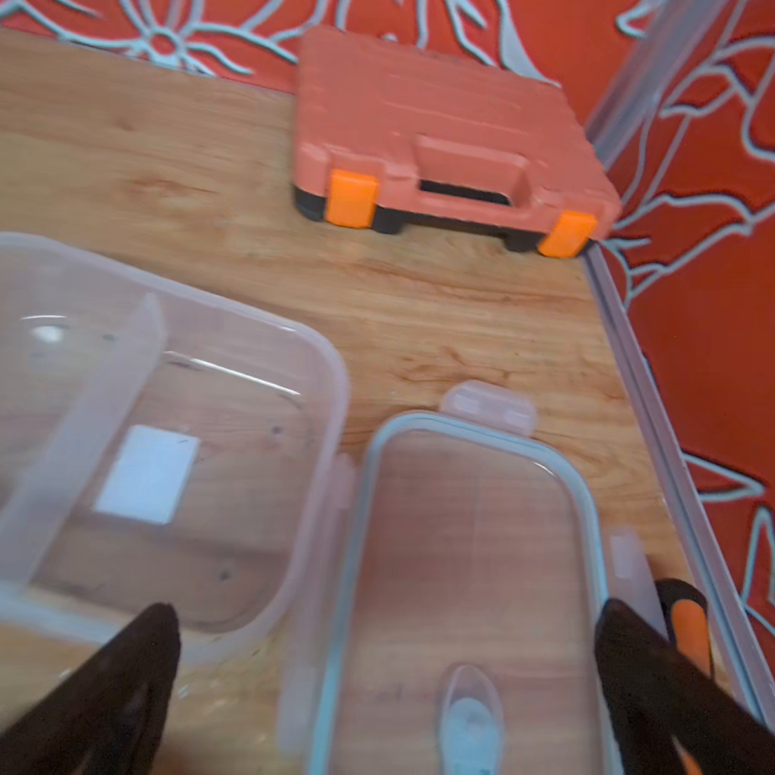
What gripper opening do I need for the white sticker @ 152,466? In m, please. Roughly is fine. approx. 0.04 meters
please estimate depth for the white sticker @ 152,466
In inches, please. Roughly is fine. approx. 9 inches
